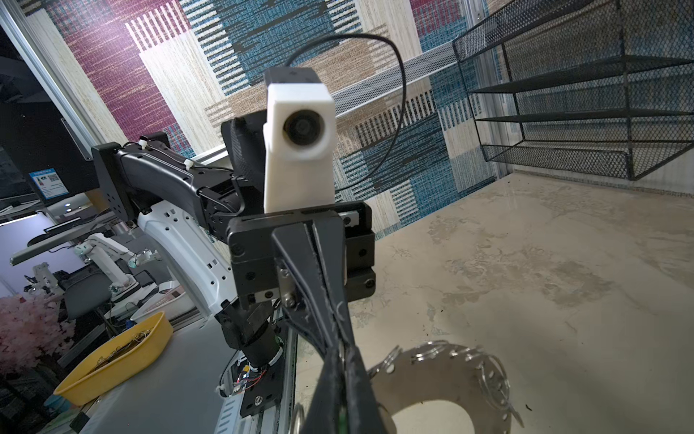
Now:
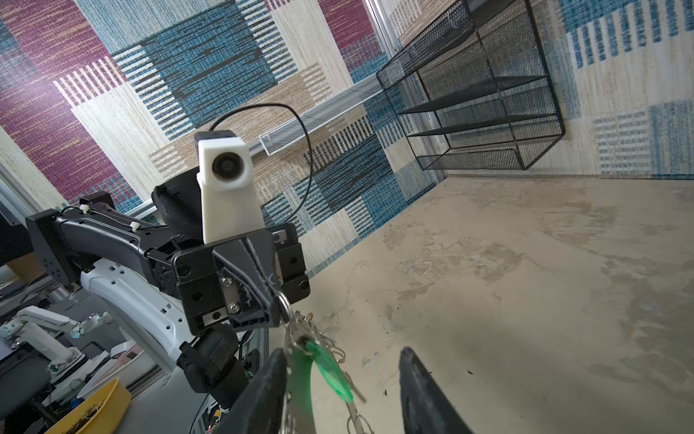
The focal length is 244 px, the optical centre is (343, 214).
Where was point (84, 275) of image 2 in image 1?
[141, 216]
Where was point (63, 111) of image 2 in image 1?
[132, 55]
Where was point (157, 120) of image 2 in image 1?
[216, 73]
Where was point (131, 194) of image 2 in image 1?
[185, 145]
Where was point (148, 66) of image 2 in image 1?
[211, 13]
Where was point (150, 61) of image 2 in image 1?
[214, 8]
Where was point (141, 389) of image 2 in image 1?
[181, 325]
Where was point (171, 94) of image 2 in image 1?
[231, 47]
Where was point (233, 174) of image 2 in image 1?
[308, 139]
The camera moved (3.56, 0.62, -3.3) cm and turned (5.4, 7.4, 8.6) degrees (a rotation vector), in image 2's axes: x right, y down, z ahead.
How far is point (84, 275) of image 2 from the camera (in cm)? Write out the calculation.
Same point in image 1: (141, 216)
Lens distortion: small
With the camera's turn undone = (141, 216) rotated by (-5.4, -7.4, -8.6) degrees = (83, 278)
Disparity in y = 278 - 275 = 3 px, too small to triangulate
Estimated depth ≈ 37.2 cm
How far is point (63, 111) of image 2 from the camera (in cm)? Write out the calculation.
Same point in image 1: (132, 55)
Lens distortion: small, but non-square pixels can throw off triangulation
Estimated depth ≈ 57.4 cm
